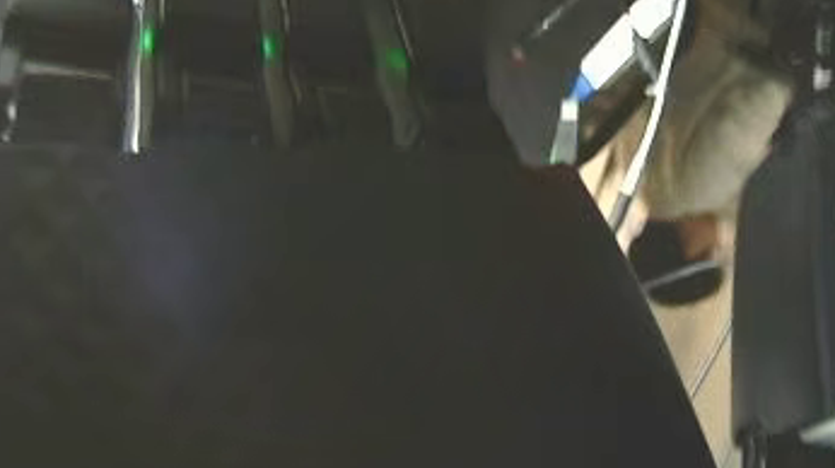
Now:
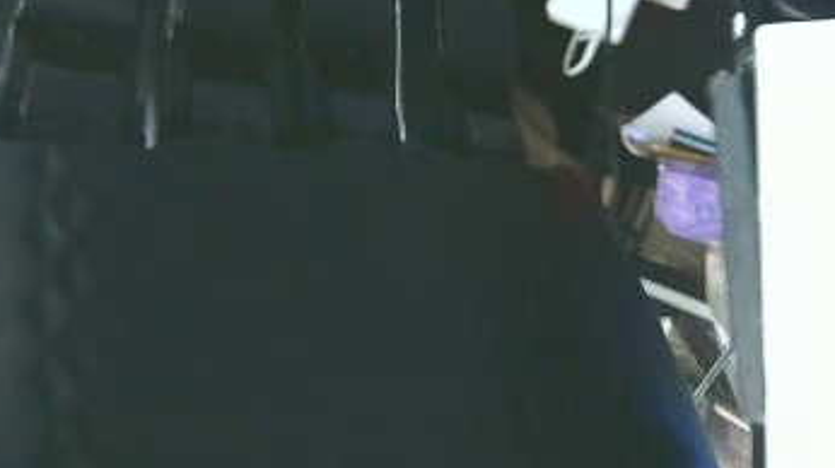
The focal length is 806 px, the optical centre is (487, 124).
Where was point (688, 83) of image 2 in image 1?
out of view
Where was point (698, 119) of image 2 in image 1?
out of view
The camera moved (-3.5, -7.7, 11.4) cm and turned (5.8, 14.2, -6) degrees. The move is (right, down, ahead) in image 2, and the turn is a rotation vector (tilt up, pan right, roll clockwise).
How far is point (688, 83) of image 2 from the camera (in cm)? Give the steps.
In image 1: out of view, so can't triangulate
Depth ≈ 81.1 cm
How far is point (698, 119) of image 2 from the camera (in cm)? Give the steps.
In image 1: out of view, so can't triangulate
Depth ≈ 82.7 cm
